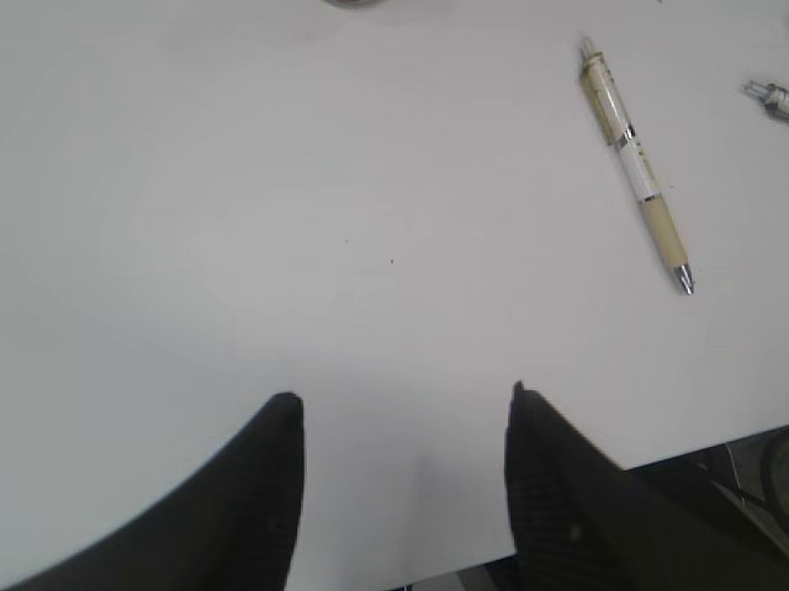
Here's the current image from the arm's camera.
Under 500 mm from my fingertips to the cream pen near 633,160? Yes
